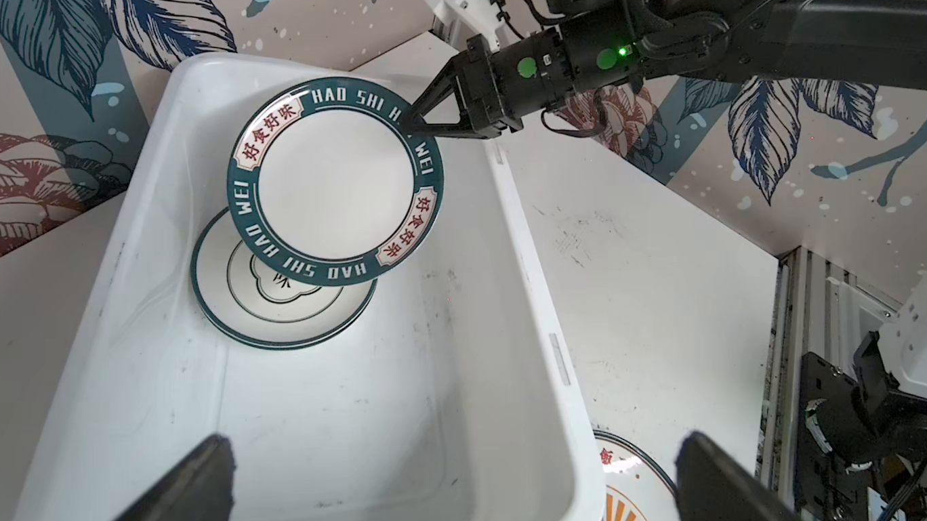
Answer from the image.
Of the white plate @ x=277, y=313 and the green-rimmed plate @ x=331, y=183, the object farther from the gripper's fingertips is the white plate.
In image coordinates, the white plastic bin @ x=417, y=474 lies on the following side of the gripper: left.
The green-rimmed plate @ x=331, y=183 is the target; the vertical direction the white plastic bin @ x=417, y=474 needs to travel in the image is up.
